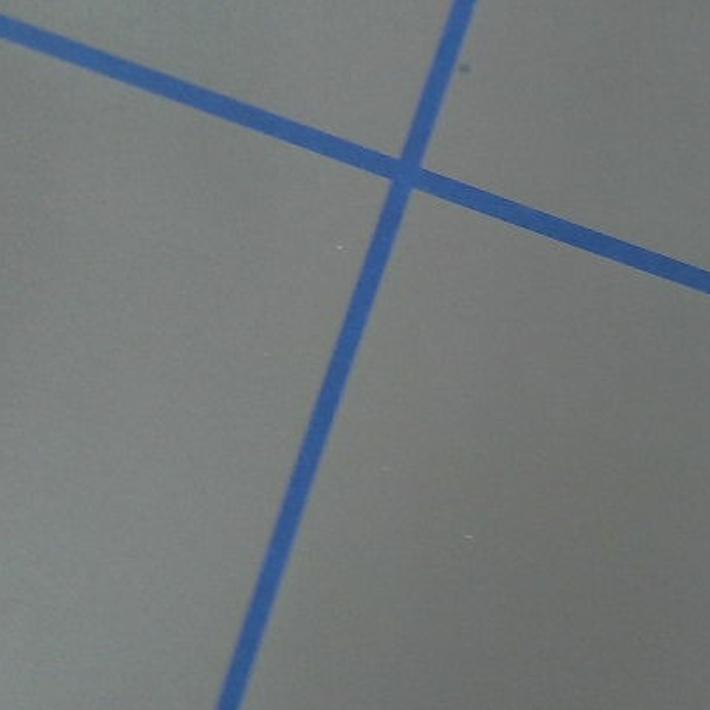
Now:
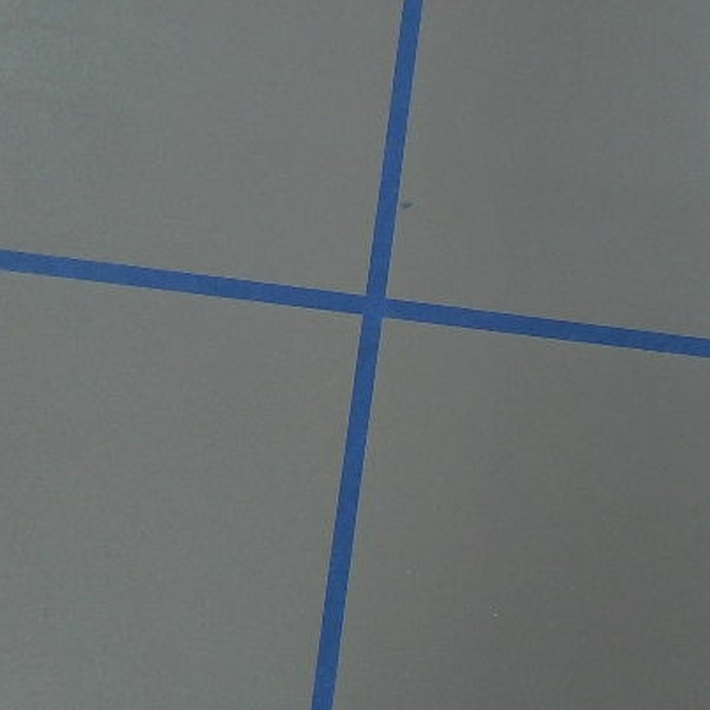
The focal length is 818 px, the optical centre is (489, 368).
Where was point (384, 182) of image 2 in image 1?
[448, 38]
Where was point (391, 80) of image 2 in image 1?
out of view
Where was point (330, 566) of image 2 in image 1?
[296, 443]
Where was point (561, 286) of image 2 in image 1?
[617, 197]
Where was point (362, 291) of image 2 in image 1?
[396, 154]
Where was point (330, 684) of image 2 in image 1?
[269, 567]
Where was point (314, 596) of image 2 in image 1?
[272, 470]
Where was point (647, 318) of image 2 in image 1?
[705, 253]
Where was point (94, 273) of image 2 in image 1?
[112, 71]
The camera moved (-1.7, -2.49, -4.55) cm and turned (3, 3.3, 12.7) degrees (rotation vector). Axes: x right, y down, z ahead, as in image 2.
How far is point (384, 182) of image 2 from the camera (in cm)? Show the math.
Match in image 1: (448, 38)
Lens distortion: small
Corrected for the turn = (448, 38) rotated by (-3, -3.3, -12.7) degrees = (336, 106)
Parallax in y = 106 - 182 = -76 px
Pixels from centre = 106 - 368 = -262 px
Depth = (focal length * move down - pixels from centre * move ahead) / parallax = (818 * (-2.49) - (-262) * (-4.55)) / (-76) = (-2036.82 - 1192.1) / (-76) = -3228.92 / (-76) = 42.5 cm
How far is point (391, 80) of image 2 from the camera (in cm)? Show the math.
Match in image 1: out of view, so can't triangulate
Estimated depth ≈ 43.4 cm
